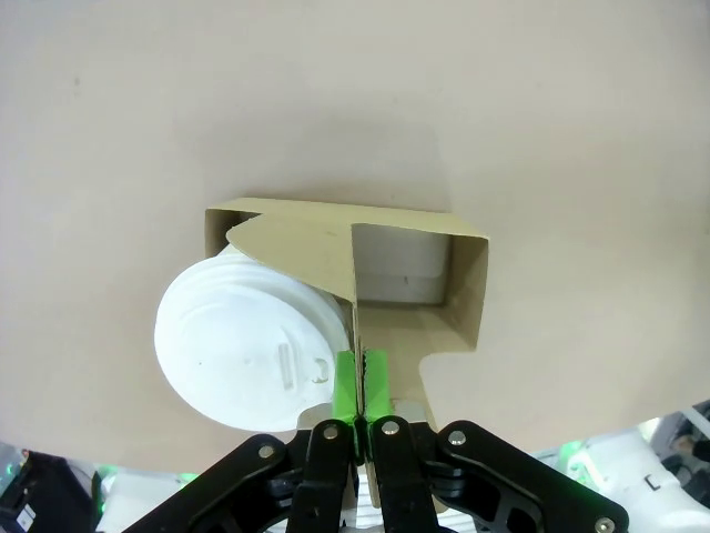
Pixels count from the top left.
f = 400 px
Distance from camera: which is greater, the spot at (657,36) or the spot at (460,499)? The spot at (657,36).
What is the distance between the camera and the spot at (658,264)? In centimetres, please. 35.2 centimetres.
Can you tell me whether the spot at (297,51) or the spot at (144,300) is closer to the camera? The spot at (297,51).
